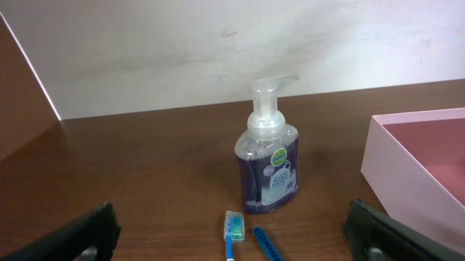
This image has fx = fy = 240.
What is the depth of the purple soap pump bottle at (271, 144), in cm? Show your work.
Real size ≈ 7.2 cm
Edges: (235, 144), (297, 144)
Size in pixels = 297 - 235 = 62 px
Depth = focal length · real size / size in pixels = 240 · 7.2 / 62 = 27.9 cm
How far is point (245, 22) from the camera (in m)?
0.534
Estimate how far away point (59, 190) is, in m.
0.397
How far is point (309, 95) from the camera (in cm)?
60.9
